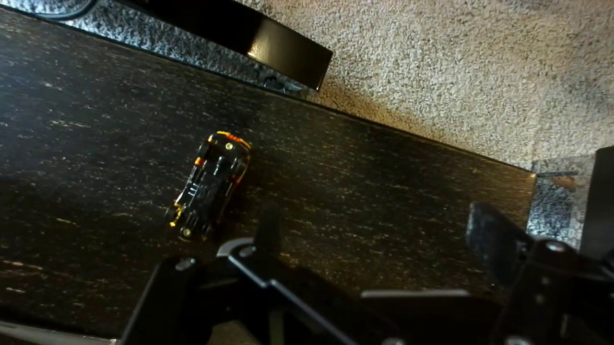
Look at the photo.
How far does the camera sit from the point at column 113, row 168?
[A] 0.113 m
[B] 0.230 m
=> B
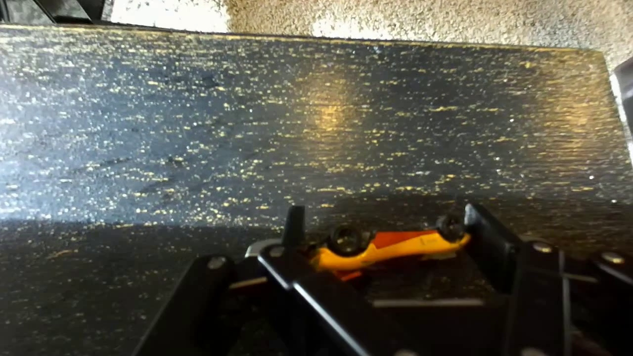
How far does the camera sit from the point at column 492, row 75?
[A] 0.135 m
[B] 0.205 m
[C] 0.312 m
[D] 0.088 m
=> B
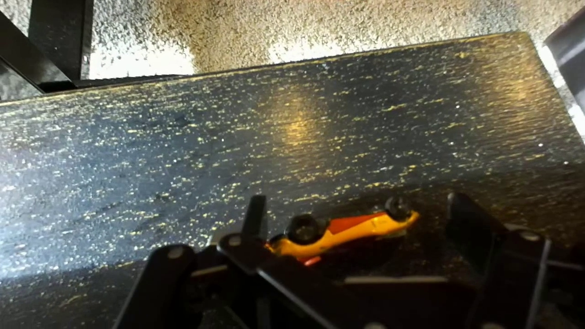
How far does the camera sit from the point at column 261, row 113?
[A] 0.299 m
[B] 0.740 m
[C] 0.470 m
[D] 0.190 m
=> D
